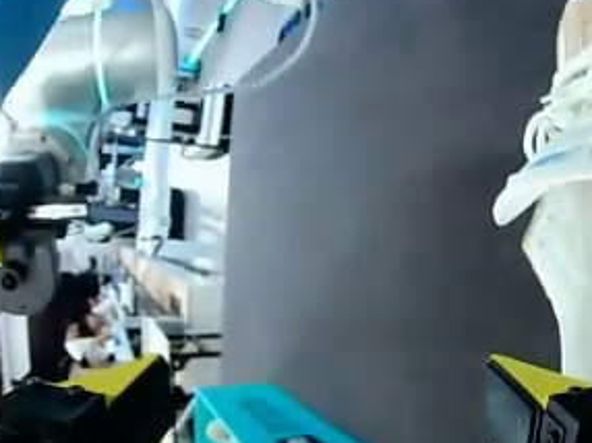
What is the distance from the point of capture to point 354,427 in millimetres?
514

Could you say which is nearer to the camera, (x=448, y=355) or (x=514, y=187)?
(x=514, y=187)

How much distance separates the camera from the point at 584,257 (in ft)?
0.698

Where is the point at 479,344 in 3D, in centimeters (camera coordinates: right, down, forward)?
(16.2, 11.2, 35.7)

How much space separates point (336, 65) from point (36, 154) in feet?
1.471

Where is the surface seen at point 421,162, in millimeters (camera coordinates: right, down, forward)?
(131, -61, 443)

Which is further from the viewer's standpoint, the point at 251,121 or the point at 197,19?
the point at 197,19

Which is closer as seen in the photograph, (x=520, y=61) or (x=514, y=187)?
(x=514, y=187)

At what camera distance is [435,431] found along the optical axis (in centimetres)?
39.0

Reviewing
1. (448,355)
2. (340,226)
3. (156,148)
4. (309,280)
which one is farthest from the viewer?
(156,148)

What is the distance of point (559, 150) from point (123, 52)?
33.7cm

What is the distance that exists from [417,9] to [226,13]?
4234 mm

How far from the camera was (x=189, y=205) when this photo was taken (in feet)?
15.232

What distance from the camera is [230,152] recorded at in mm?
1038

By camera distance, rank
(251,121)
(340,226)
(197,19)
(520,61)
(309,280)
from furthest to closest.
(197,19)
(251,121)
(309,280)
(340,226)
(520,61)

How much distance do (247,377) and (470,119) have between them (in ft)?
2.217

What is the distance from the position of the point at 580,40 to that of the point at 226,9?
14.750ft

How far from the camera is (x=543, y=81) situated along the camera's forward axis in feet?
1.009

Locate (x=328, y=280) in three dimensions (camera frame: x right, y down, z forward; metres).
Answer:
(0.044, 0.081, 0.598)

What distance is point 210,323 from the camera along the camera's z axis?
2566 mm

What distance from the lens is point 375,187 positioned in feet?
1.683

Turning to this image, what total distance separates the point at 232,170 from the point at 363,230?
55.1 centimetres

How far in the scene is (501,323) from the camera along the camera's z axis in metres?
0.336
